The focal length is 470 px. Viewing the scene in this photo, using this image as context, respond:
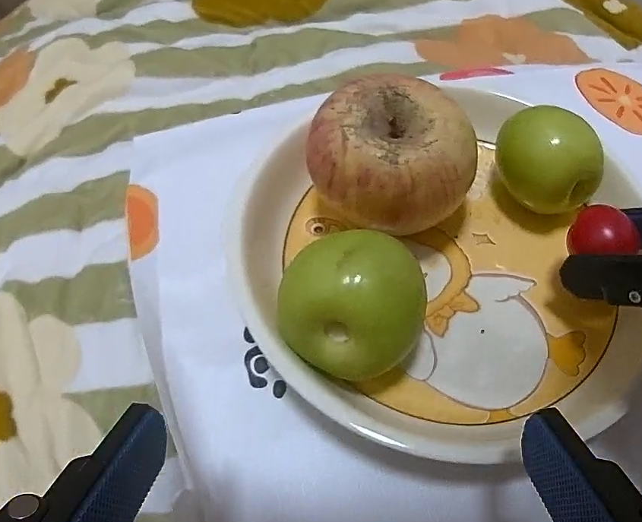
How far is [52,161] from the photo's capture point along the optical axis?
561 millimetres

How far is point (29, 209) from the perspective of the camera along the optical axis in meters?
0.522

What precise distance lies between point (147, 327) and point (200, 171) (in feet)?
0.336

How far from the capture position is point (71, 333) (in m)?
0.425

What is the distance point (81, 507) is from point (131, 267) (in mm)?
156

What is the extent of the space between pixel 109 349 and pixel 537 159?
40.0 cm

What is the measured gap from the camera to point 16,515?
0.063 metres

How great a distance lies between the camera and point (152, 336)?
19.0 centimetres

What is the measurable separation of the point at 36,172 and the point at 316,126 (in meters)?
0.547

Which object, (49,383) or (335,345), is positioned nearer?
(335,345)

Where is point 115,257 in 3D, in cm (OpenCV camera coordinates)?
(-22.1, -0.5, 47.1)

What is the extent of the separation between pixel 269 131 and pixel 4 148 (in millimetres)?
544

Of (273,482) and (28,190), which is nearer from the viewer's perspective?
(273,482)

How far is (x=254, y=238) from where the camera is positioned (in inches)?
7.61

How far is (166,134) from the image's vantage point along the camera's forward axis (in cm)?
29.5

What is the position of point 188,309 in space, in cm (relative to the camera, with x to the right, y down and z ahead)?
(-6.0, 2.1, 20.3)

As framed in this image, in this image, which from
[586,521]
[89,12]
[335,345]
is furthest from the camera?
[89,12]

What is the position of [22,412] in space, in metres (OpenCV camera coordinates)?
(-0.298, 0.146, 0.377)

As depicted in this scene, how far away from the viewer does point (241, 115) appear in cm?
29.8

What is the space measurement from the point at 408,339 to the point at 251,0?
0.757 m

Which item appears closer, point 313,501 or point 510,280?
point 313,501

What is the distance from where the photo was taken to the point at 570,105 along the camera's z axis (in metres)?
0.278

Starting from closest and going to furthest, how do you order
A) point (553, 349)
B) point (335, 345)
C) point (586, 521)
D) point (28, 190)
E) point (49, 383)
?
point (586, 521) → point (335, 345) → point (553, 349) → point (49, 383) → point (28, 190)
